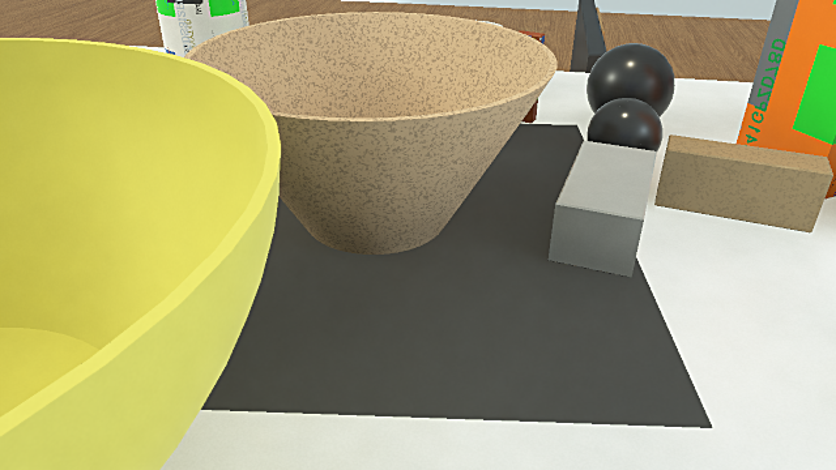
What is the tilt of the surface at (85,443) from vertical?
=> 9 degrees
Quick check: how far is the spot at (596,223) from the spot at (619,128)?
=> 10 centimeters
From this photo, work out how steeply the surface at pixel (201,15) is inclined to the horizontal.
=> 90 degrees
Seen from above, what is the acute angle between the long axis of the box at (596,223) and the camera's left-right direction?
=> 69 degrees
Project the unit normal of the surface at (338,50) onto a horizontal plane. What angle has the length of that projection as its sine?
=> 62 degrees
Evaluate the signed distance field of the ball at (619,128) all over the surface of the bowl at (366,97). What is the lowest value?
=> 7 centimeters
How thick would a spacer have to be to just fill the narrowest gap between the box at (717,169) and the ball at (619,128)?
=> 1 centimeter
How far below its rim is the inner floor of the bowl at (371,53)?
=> 8 centimeters
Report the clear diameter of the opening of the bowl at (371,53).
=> 16 centimeters
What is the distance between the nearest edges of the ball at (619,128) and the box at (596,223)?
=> 2 centimeters
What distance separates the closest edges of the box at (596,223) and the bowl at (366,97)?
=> 3 centimeters
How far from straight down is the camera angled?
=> 59 degrees
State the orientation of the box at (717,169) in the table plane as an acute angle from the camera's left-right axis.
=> 22 degrees
